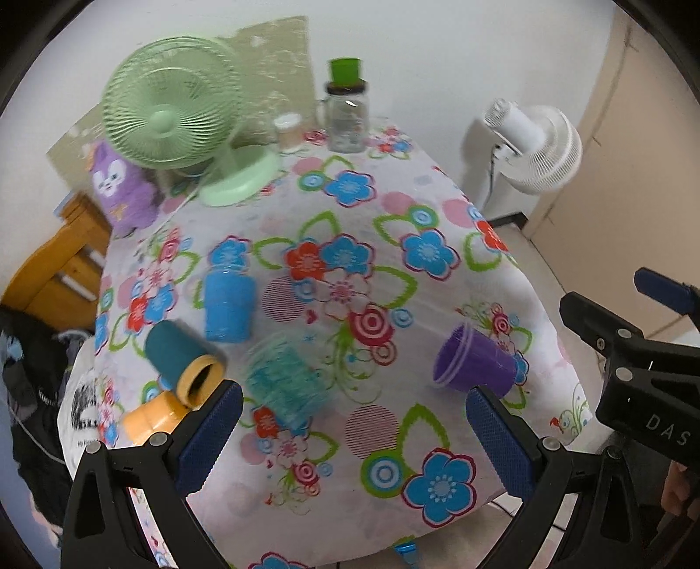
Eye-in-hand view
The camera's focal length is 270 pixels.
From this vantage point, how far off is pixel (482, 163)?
77.9 centimeters

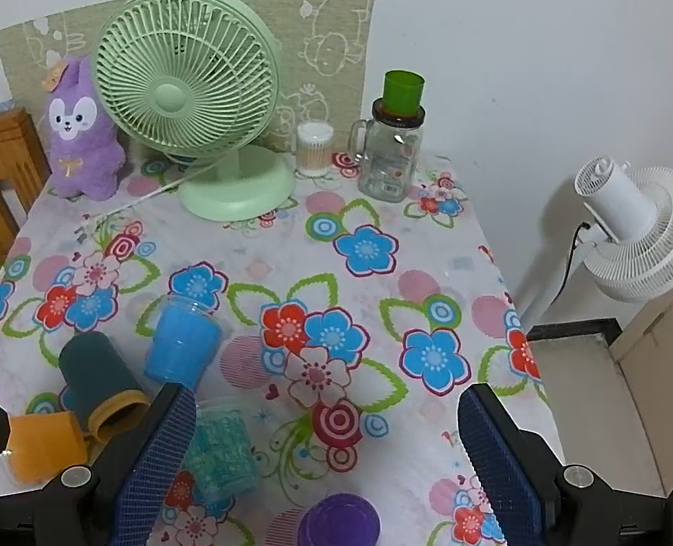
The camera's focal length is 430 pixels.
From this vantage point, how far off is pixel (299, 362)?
43.6 centimeters

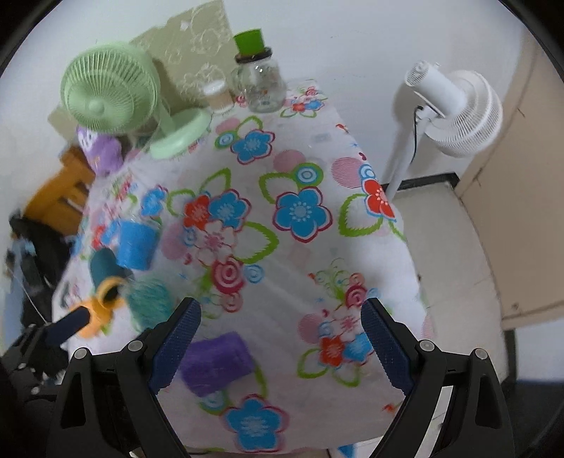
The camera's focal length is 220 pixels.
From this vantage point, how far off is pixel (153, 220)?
35.0 centimeters

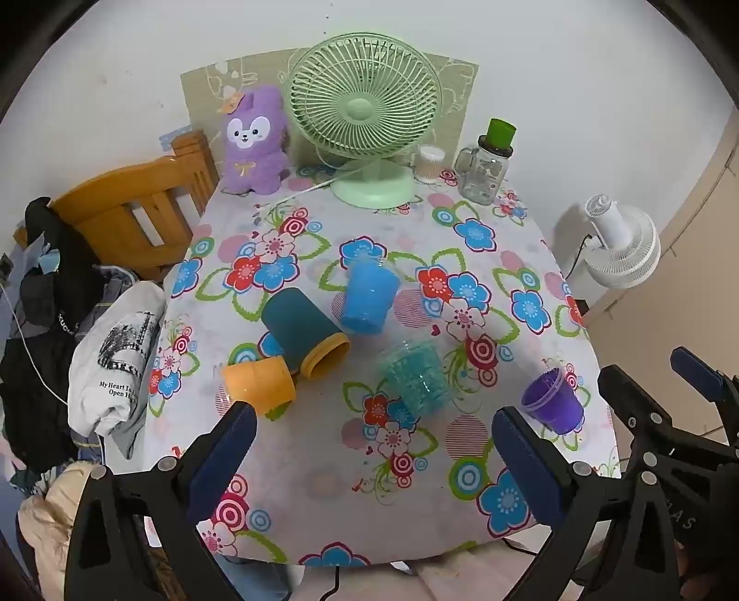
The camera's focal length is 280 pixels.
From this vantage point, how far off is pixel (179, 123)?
39.5 centimeters

